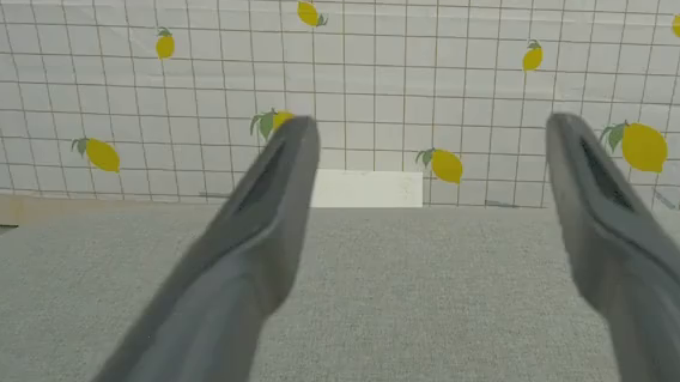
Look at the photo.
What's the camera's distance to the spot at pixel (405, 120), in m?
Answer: approx. 0.969 metres
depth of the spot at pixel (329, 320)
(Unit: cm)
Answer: approx. 37.1 centimetres
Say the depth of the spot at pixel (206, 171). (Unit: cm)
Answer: approx. 105.8 centimetres
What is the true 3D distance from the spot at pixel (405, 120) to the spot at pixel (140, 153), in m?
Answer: approx. 0.460 metres
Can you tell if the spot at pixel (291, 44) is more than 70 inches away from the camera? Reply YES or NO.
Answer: NO
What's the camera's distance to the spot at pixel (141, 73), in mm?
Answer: approx. 978 millimetres
